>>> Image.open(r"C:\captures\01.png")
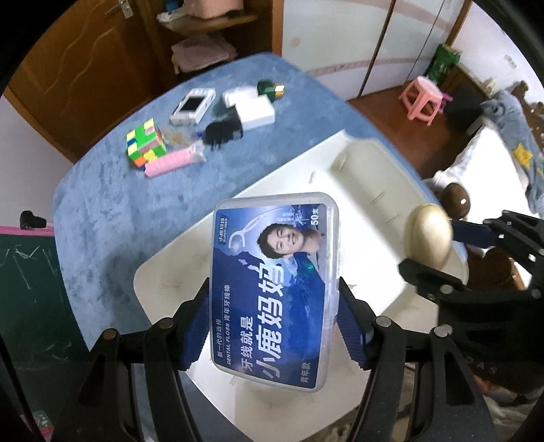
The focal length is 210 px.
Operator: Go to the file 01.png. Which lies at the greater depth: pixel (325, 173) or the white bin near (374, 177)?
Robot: Pixel (325, 173)
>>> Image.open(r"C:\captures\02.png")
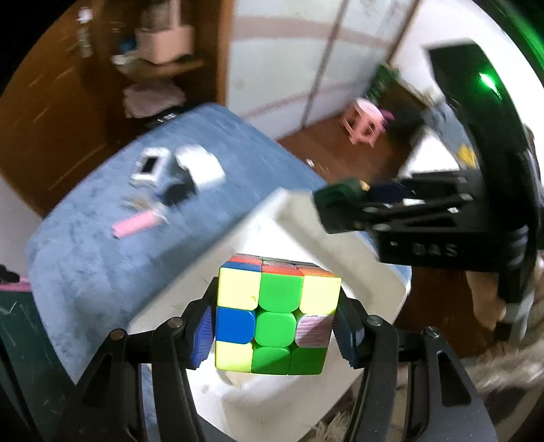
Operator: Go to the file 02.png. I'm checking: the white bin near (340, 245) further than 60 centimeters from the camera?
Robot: Nope
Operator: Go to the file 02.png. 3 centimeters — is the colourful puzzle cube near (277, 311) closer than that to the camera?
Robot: Nope
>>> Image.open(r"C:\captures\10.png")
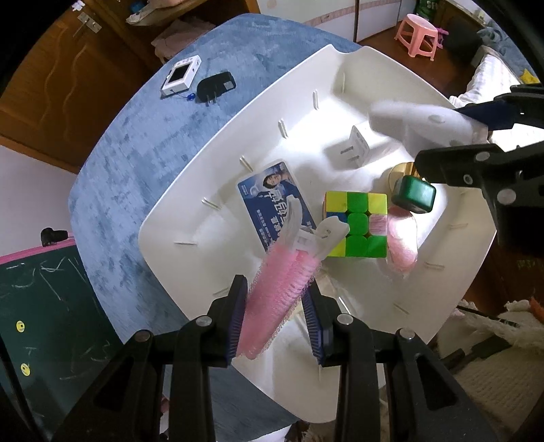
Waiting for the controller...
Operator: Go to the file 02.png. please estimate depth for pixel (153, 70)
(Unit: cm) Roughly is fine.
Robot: 51 centimeters
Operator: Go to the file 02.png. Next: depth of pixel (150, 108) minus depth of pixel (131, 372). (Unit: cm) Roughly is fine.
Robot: 67 centimeters
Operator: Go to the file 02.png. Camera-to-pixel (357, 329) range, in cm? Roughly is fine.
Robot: 7 centimeters
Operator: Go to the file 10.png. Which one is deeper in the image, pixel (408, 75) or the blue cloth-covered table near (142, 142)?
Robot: The blue cloth-covered table near (142, 142)
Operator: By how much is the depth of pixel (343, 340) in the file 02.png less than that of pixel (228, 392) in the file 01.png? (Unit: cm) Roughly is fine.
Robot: 9 centimeters
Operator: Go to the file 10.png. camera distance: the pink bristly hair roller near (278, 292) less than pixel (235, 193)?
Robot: Yep
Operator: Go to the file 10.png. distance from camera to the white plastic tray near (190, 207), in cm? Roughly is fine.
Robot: 20 centimeters
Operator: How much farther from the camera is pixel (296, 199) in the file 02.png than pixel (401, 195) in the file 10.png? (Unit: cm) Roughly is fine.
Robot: 16 centimeters
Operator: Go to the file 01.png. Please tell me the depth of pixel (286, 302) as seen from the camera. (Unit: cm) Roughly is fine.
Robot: 8 centimeters
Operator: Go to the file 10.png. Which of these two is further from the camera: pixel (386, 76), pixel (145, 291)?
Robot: Pixel (145, 291)
